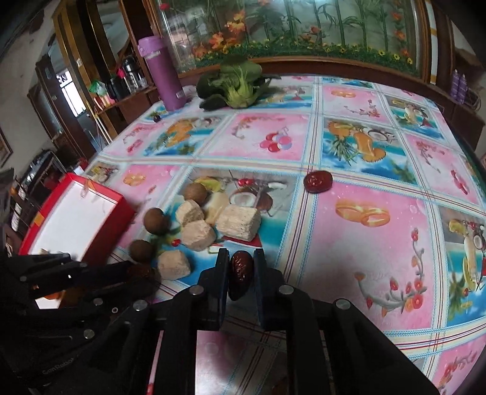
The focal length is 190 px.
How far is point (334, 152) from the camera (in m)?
0.192
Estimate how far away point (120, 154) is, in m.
0.324
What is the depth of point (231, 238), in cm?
15.0
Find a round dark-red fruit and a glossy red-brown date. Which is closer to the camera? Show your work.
Round dark-red fruit: pixel (317, 181), depth ≈ 15.1 cm
Glossy red-brown date: pixel (241, 273), depth ≈ 10.8 cm
Comparison: 10.8 < 15.1
Answer: glossy red-brown date
